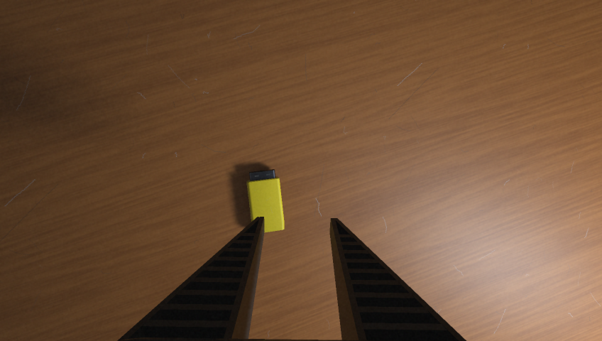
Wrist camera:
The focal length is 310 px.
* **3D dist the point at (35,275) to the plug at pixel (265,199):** 0.18 m
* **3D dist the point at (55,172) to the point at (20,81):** 0.07 m
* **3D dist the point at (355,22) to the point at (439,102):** 0.10 m
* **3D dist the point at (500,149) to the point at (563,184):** 0.08 m
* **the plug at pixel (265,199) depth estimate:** 0.25 m
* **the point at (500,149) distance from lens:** 0.28 m
